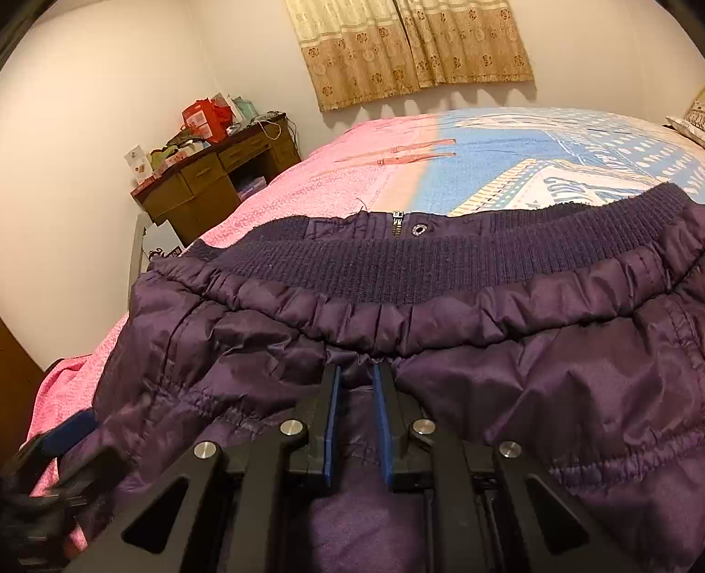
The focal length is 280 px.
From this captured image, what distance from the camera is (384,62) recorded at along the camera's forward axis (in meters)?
1.395

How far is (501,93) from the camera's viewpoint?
131.1cm

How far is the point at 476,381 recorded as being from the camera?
9.1 centimetres

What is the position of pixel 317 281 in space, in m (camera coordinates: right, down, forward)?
(-0.017, -0.003, 0.139)

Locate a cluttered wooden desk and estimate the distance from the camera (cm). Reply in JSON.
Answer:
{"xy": [214, 180], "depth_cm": 136.7}

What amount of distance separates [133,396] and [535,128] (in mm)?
797

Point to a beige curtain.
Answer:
(384, 49)

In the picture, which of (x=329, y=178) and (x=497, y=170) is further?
(x=329, y=178)

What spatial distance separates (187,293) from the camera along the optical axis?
0.140 m

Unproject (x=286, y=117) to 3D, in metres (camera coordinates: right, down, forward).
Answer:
(-0.514, -1.314, 1.881)

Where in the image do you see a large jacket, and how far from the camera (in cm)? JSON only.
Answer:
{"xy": [513, 388], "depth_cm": 8.4}

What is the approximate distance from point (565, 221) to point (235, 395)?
0.191 metres

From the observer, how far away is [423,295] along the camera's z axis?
0.406 ft

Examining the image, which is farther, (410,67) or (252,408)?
(410,67)

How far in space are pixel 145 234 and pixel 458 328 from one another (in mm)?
1884

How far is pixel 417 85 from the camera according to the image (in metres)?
1.440

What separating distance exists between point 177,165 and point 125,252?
0.662m

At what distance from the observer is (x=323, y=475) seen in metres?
0.059

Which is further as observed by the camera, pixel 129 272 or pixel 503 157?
pixel 129 272

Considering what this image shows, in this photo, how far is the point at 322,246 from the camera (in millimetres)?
156
